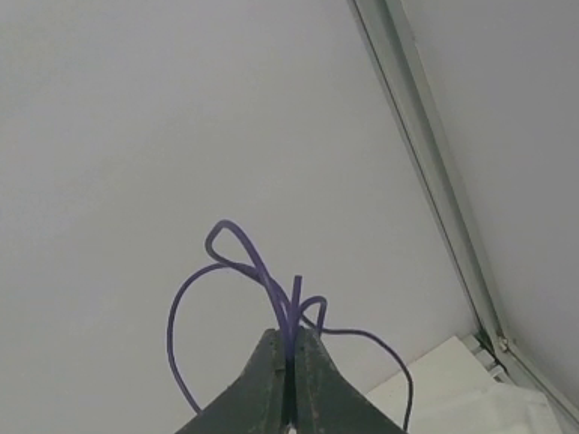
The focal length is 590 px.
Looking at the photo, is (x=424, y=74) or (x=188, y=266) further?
(x=188, y=266)

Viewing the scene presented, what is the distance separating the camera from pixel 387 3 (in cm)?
47.2

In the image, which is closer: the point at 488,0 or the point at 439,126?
the point at 488,0

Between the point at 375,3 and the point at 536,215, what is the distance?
8.31 inches

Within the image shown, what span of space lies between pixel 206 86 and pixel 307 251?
19.9 centimetres

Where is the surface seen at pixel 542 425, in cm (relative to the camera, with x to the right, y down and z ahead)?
(26.2, 21.6, 58.4)

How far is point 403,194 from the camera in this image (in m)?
0.606

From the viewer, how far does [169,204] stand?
20.51 inches

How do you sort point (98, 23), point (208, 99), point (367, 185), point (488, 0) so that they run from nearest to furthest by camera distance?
point (488, 0), point (98, 23), point (208, 99), point (367, 185)

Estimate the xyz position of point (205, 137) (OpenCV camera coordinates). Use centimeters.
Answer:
(-7.1, -6.6, 50.4)

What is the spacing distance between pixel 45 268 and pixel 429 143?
36.4 cm

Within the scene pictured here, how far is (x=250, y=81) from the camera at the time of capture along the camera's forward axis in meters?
0.496

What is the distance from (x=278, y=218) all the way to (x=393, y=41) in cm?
18.8

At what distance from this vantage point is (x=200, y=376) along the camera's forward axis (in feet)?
2.067

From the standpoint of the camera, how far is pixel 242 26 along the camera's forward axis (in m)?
0.472

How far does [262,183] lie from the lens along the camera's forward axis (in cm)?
54.3

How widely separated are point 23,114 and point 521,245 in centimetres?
43.4

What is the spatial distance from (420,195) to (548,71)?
267mm

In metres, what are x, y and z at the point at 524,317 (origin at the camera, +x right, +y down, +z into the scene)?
(0.263, 0.113, 0.645)

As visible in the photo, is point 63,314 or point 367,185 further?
point 367,185

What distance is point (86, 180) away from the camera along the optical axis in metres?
0.487

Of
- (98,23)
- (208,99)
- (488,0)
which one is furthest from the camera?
(208,99)

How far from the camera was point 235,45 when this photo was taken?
478mm
